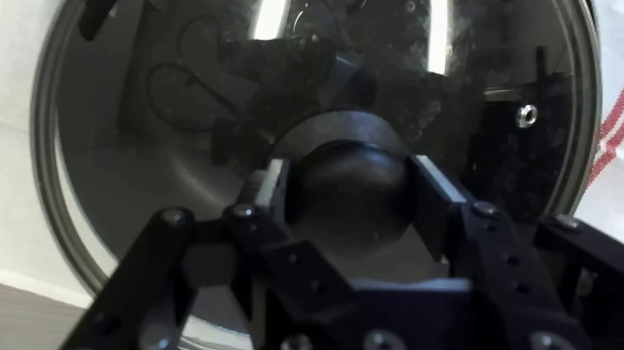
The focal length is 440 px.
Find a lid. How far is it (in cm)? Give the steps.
Pixel: (240, 26)
Endpoints: (33, 117), (594, 29)
Apparent span = √((594 - 33)² + (117 - 29)²) = 568 px
Actual span ≈ 24.3 cm
Depth = focal length · actual span / apparent span = 440 · 24.3 / 568 = 18.8 cm
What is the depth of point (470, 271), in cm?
10.9
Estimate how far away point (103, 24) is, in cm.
18.3
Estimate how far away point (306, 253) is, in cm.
9.9
